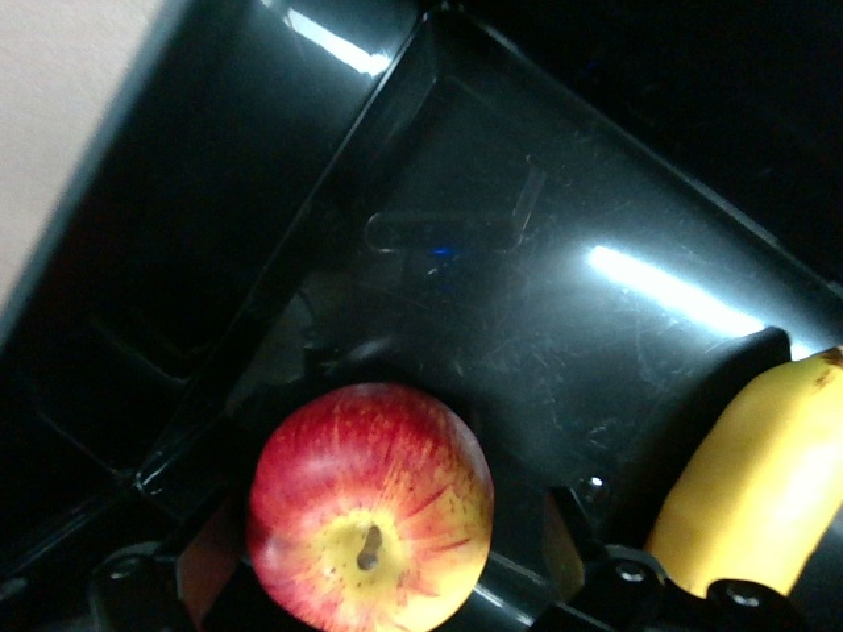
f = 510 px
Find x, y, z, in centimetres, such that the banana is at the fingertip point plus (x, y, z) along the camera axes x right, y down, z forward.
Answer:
(11.1, -0.5, -0.8)
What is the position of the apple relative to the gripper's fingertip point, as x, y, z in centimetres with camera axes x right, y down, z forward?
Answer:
(-0.3, -1.8, -3.5)
